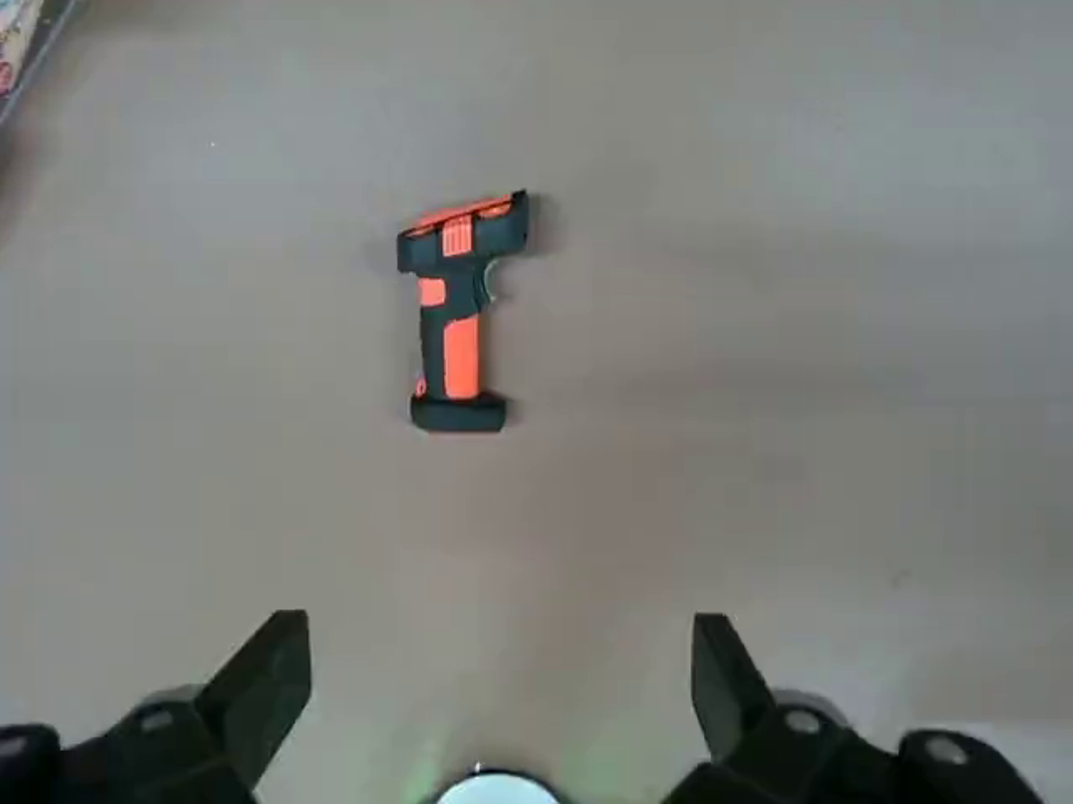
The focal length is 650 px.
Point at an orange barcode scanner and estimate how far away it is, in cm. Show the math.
Pixel: (453, 247)
Opposite edges: (463, 206), (463, 431)
Apparent size = 431 - 206 = 225 px
Physical size: about 17.5 cm
Distance from the camera = focal length * physical size / apparent size = 650 * 17.5 / 225 = 50.6 cm
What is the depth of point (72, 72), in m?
0.472
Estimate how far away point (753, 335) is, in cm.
52.8
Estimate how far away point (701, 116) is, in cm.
47.5
